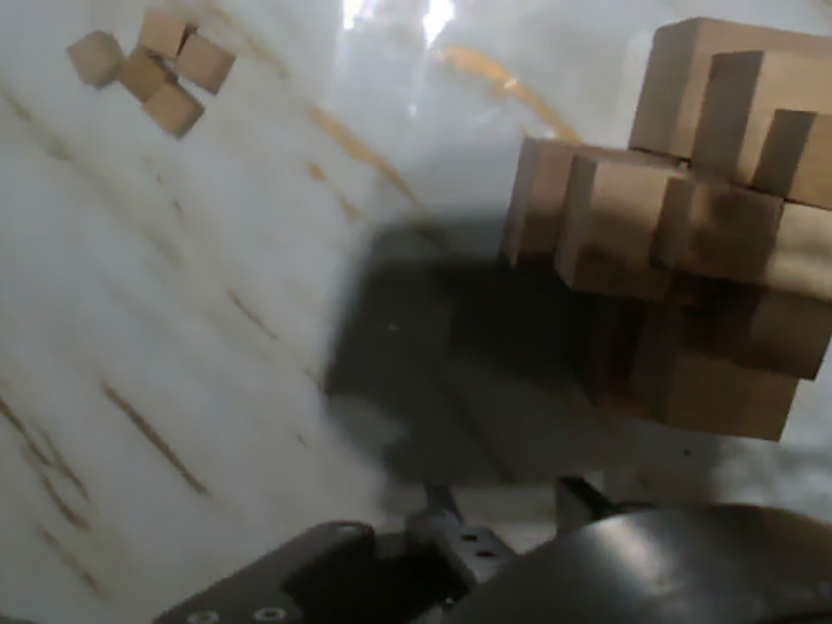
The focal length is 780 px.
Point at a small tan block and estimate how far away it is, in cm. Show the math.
Pixel: (94, 52)
Edge pixels: (76, 70), (119, 48)
Span in pixels = √((119 − 76)² + (70 − 48)²) = 48 px
Real span ≈ 2.4 cm
Depth = focal length × real span / span in pixels = 780 × 2.4 / 48 = 39.0 cm
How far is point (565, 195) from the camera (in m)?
0.336
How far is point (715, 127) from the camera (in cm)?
31.1
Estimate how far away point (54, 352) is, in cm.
44.2
